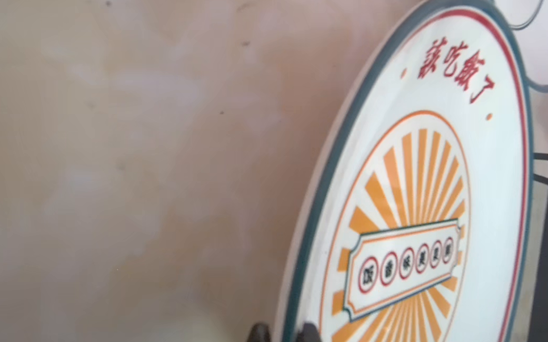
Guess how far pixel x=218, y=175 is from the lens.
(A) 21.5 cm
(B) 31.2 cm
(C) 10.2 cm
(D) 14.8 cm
(C) 10.2 cm
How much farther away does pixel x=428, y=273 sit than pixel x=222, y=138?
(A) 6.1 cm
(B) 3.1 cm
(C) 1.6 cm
(A) 6.1 cm
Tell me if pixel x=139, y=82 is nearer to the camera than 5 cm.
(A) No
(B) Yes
(A) No
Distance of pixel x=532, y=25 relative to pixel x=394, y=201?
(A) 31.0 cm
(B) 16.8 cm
(B) 16.8 cm
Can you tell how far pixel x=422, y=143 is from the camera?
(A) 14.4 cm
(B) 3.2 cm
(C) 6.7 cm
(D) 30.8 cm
(A) 14.4 cm
